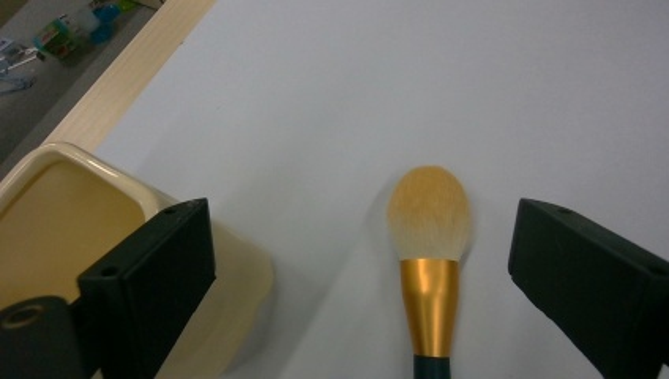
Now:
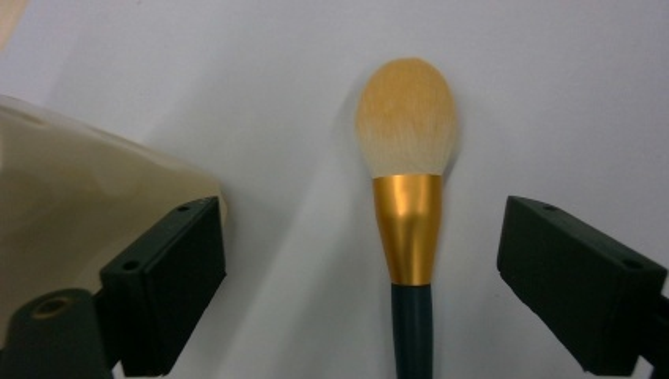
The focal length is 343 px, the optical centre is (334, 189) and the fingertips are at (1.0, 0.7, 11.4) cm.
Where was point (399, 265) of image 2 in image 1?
[421, 337]
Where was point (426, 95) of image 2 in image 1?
[446, 196]
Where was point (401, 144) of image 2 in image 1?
[425, 233]
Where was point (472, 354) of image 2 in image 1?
out of view
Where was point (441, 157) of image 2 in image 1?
[457, 246]
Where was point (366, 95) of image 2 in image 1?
[397, 192]
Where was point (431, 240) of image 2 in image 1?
[450, 317]
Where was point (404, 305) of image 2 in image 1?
[425, 373]
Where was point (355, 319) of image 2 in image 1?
out of view
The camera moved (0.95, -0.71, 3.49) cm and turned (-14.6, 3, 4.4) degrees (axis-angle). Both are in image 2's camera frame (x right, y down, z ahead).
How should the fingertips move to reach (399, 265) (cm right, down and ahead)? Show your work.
Same point in image 1: (421, 337)
Lens distortion: small
Without the rotation = (421, 337) rotated by (14.6, -3, -4.4) degrees = (404, 235)
Disparity in y = 235 − 265 = -30 px
Pixels from centre = 235 − 189 = 46 px
Depth = (focal length × move down − pixels from centre × move ahead) ÷ disparity = (343 × (-0.71) − 46 × 3.49) ÷ (-30) = (-243.53 − 160.54) ÷ (-30) = -404.07 ÷ (-30) = 13.5 cm
Right of the camera = (x − centre x) × depth ÷ focal length = (399 − 334) × 13.5 ÷ 343 = 2.6 cm
Down from the camera = (y − centre y) × depth ÷ focal length = (265 − 189) × 13.5 ÷ 343 = 3.0 cm
From the fingertips = (right, down, depth) − fingertips = (2.6, 3.0, 13.5) − (1.0, 0.7, 11.4) = (1.6, 2.3, 2.1) cm
Is that point where the fingertips would close? no
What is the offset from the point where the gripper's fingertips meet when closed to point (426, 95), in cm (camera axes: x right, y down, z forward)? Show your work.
Same point in image 1: (446, 196)
Lens distortion: small
Without the rotation = (446, 196) rotated by (14.6, -3, -4.4) degrees = (426, 100)
Disparity in y = 100 − 95 = 5 px, too small to triangulate
Estimated depth ≈ 14.0 cm
Right of the camera = (x − centre x) × depth ÷ focal length = (426 − 334) × 14.0 ÷ 343 = 3.8 cm
Down from the camera = (y − centre y) × depth ÷ focal length = (95 − 189) × 14.0 ÷ 343 = -3.8 cm
From the fingertips = (right, down, depth) − fingertips = (3.8, -3.8, 14.0) − (1.0, 0.7, 11.4) = (2.8, -4.5, 2.6) cm
Is that point where the fingertips would close? no
